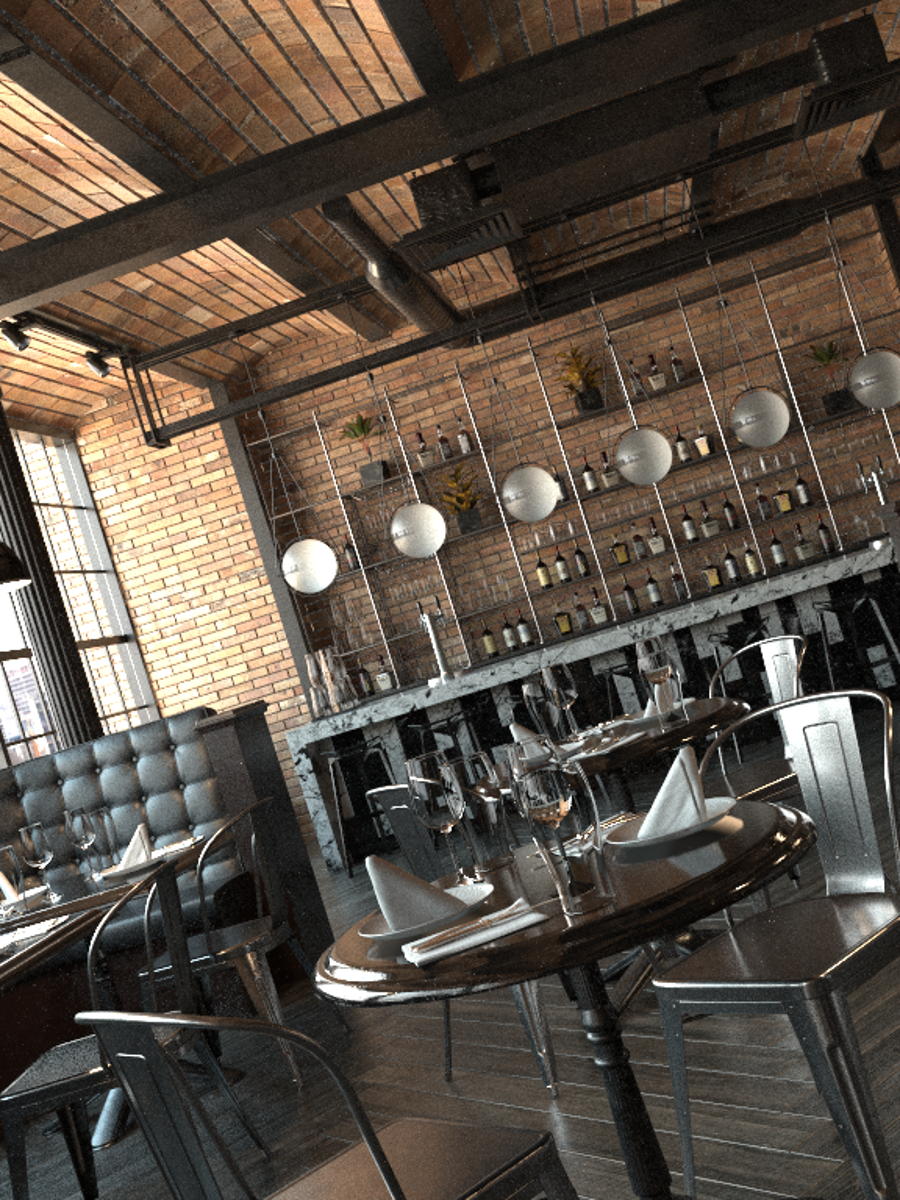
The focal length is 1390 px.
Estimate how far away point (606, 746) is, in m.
3.853
